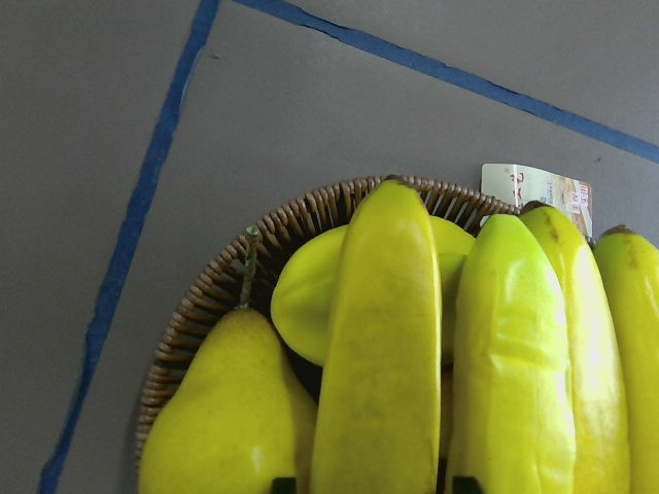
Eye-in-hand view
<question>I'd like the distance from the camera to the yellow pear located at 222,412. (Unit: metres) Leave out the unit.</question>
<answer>0.166</answer>
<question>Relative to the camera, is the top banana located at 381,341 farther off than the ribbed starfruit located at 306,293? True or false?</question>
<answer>False</answer>
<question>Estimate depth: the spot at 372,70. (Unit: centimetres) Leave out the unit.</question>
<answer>26.6</answer>
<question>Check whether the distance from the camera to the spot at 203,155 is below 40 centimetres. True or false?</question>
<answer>True</answer>
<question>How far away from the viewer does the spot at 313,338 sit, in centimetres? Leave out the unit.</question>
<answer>18.7</answer>
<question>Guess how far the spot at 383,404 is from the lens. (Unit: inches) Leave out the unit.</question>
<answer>5.4</answer>
